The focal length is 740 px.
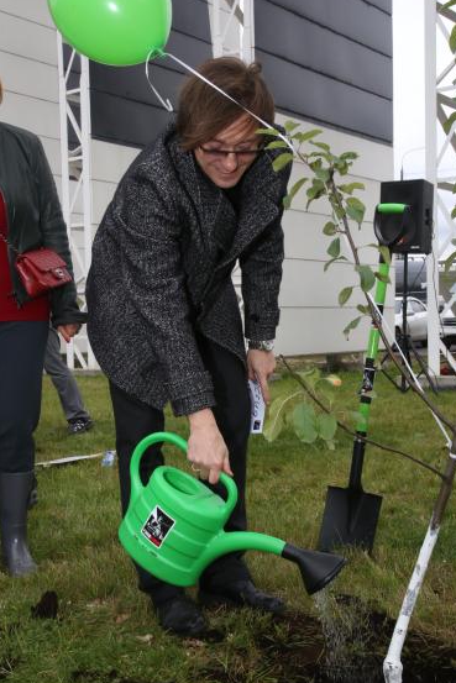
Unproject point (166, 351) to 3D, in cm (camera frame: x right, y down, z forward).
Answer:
(-14, 2, 172)

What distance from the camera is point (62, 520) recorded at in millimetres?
3053

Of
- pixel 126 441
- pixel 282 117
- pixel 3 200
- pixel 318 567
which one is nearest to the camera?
pixel 318 567

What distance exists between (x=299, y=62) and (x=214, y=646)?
8151 mm

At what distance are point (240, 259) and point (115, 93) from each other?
24.6 feet

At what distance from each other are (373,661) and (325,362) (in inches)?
338

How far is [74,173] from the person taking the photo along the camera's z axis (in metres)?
10.7

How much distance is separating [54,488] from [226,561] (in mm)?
1698

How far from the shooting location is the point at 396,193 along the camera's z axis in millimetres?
5928

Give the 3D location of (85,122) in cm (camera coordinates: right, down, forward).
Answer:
(-165, -254, 864)

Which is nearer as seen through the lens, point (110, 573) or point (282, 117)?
point (110, 573)

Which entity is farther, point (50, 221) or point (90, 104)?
point (90, 104)

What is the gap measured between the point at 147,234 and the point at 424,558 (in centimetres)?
94

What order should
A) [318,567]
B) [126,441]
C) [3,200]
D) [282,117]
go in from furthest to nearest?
1. [282,117]
2. [3,200]
3. [126,441]
4. [318,567]

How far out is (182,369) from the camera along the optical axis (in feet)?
5.58

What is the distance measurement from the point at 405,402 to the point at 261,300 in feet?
13.4

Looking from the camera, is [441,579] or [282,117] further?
[282,117]

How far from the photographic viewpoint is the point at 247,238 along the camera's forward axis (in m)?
1.85

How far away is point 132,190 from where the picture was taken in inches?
70.9

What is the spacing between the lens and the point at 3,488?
2.48 metres

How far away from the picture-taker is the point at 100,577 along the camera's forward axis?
2323 mm

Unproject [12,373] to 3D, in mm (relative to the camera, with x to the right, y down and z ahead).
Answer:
(-676, 101, 2346)

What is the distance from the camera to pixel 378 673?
1689 millimetres
